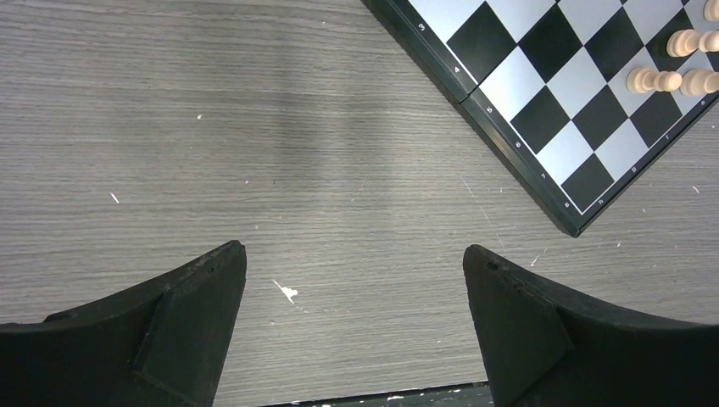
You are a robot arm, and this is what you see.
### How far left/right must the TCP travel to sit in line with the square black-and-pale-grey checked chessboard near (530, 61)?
Approximately 0.105 meters right.

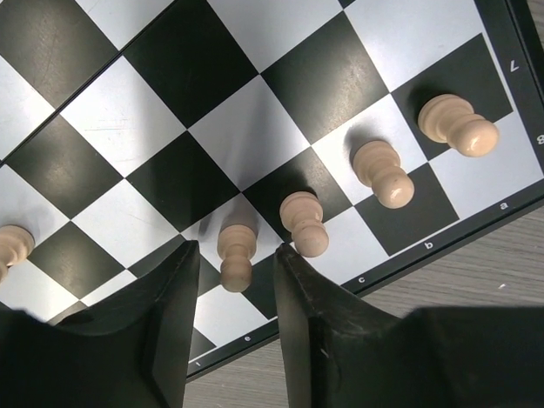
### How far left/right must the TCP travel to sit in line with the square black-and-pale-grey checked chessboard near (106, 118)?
Approximately 0.044 meters left.

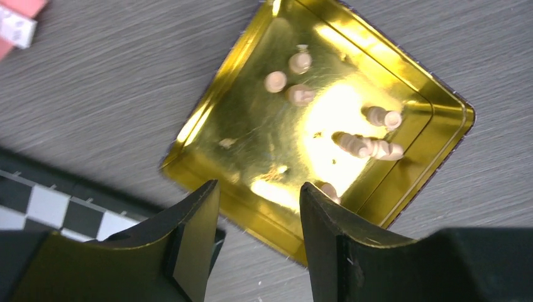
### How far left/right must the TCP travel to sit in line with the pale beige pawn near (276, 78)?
Approximately 0.013 meters right.

